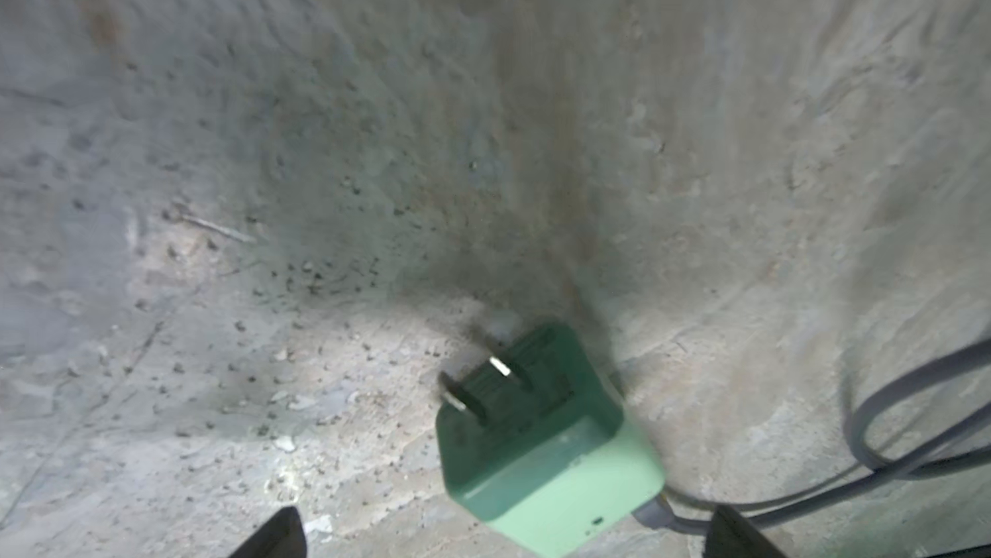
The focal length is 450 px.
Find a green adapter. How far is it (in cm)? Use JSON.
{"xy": [548, 442], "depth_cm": 9.3}
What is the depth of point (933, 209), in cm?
12.7
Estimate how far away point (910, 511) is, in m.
0.222
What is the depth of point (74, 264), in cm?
8.1
